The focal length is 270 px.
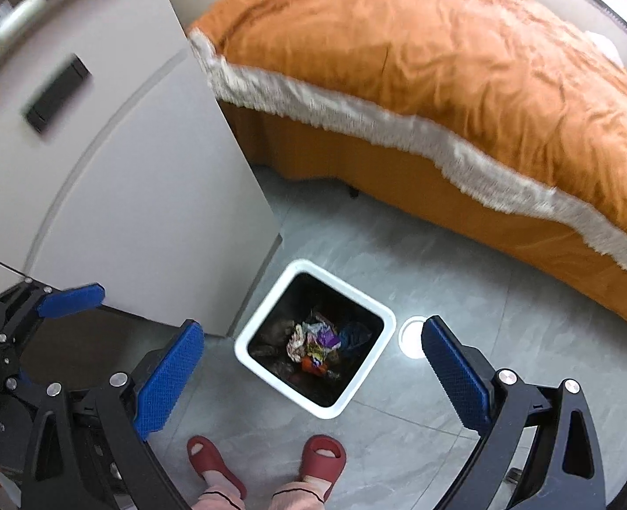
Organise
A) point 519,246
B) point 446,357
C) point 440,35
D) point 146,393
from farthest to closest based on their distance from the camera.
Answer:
point 519,246 → point 440,35 → point 446,357 → point 146,393

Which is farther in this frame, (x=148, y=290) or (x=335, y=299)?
(x=335, y=299)

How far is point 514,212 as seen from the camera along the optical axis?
0.382 m

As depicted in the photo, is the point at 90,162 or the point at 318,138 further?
the point at 318,138

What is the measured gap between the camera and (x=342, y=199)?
0.841 meters

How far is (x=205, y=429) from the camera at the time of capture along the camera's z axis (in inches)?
24.85

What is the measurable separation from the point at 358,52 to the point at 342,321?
1.867ft

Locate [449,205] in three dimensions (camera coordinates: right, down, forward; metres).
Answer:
(0.306, -0.110, 0.545)

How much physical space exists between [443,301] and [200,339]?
721 mm

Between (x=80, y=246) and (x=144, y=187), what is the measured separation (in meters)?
0.110

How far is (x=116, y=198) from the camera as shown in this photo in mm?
246

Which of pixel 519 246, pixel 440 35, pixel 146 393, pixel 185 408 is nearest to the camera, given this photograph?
pixel 146 393

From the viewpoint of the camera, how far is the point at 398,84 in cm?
34.2

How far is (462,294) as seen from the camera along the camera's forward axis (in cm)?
68.7

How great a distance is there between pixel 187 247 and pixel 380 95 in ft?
1.311

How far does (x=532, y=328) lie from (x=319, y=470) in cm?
74.2

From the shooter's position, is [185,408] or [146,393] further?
[185,408]

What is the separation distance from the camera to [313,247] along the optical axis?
31.26 inches

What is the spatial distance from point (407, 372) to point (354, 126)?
1.978ft

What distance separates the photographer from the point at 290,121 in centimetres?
53.9

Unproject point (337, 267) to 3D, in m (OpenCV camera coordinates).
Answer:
(0.068, 0.037, 0.763)

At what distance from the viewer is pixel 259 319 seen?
43.7cm

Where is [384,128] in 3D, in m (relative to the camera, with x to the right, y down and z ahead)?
(0.122, -0.215, 0.415)
